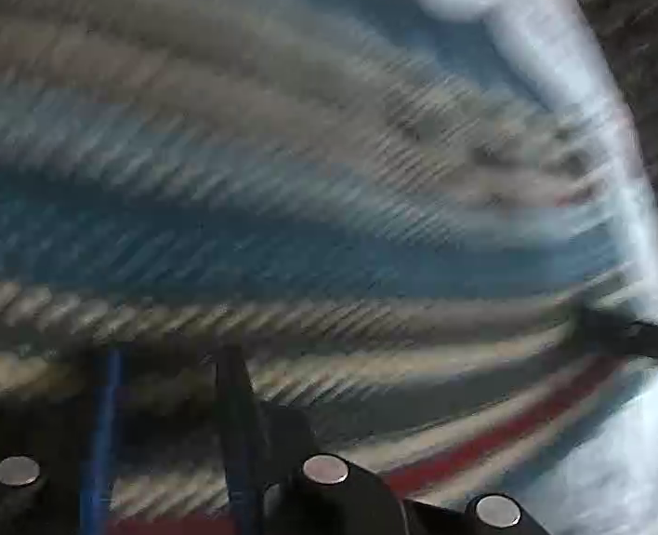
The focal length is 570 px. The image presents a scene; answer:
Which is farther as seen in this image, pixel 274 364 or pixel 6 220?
pixel 274 364

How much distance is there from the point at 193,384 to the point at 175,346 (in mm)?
11

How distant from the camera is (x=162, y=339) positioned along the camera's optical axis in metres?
0.144

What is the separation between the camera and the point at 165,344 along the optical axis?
0.144 m

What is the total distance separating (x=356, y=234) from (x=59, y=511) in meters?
0.157

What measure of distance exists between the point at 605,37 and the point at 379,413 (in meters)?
2.508

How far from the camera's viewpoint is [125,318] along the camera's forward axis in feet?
0.454

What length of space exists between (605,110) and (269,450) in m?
0.720

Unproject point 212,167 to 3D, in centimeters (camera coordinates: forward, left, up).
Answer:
(17.3, 3.6, 3.1)

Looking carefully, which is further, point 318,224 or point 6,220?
point 318,224

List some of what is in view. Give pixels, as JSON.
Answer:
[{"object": "striped knit", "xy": [75, 141]}]

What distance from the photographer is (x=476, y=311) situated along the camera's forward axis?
260 millimetres

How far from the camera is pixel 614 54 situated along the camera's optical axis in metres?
2.119

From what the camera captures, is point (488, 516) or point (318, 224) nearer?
point (488, 516)

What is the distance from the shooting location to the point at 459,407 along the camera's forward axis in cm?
23.1

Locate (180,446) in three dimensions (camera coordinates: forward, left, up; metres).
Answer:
(0.137, 0.036, -0.046)

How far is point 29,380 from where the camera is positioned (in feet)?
0.382

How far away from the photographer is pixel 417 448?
204 millimetres
